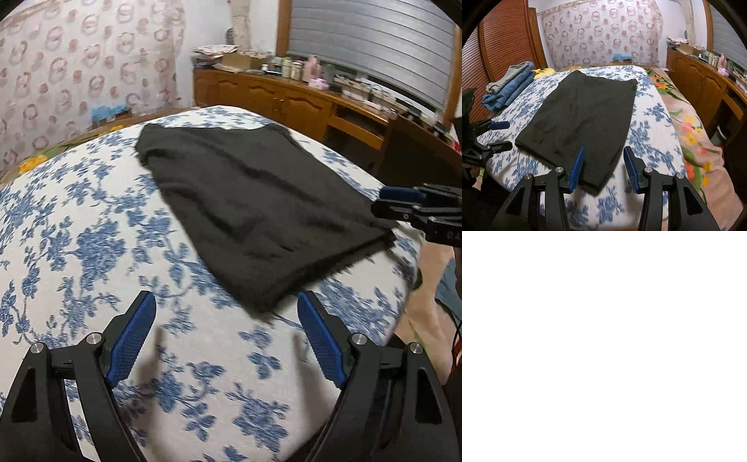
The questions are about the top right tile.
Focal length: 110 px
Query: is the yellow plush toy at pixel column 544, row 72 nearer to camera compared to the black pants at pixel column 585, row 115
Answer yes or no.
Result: no
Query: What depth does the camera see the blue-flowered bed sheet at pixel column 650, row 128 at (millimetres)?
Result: 180 millimetres
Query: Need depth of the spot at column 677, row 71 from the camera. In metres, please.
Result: 1.347 metres
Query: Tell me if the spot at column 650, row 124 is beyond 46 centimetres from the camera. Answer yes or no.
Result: no
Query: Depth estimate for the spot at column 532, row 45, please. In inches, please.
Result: 35.9 inches
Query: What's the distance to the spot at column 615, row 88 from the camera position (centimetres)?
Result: 27.1 centimetres
